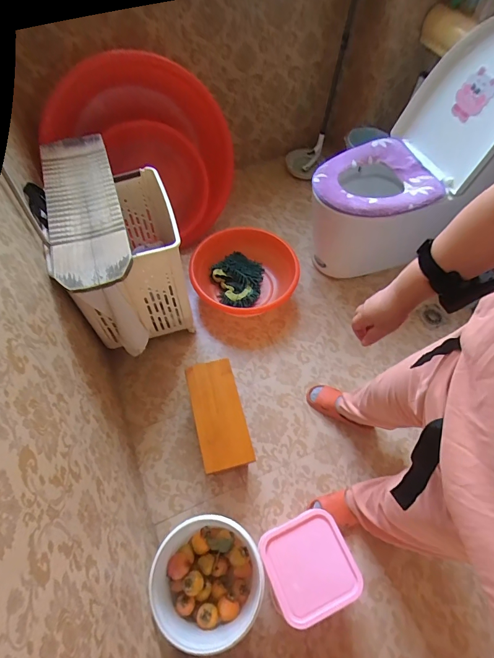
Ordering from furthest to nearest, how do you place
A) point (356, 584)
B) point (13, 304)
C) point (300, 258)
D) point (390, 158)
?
1. point (300, 258)
2. point (390, 158)
3. point (356, 584)
4. point (13, 304)

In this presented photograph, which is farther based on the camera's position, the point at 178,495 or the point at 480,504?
the point at 178,495

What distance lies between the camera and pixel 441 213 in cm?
129.6

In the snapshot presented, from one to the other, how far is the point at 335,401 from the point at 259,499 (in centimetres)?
41.2

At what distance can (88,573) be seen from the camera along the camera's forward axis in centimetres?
56.5

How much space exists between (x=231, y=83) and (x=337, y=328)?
1242 millimetres

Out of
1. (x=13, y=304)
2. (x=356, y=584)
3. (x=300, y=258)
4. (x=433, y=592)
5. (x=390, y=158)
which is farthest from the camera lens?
(x=300, y=258)

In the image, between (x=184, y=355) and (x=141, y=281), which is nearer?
(x=141, y=281)

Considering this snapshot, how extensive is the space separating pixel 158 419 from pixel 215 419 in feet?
0.922

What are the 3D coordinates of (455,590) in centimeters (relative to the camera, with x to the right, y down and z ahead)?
(59.8, 74.8, 102.8)

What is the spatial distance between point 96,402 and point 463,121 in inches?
60.89

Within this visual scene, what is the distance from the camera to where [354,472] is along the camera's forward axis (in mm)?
1178

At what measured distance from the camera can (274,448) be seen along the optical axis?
121.1cm

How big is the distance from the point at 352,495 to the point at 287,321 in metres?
0.678

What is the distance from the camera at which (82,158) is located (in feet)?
3.942

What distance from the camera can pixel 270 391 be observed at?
1314 mm

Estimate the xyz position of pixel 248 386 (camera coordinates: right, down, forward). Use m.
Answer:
(0.006, 0.214, 1.326)

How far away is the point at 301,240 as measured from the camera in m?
1.687

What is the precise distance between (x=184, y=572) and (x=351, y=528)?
0.502 metres

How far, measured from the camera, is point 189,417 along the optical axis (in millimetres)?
1281

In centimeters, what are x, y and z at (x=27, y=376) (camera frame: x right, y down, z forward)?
(-36.7, 7.9, 60.1)

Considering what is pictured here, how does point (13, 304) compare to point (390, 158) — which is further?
point (390, 158)

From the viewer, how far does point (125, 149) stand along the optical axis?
1.625 m
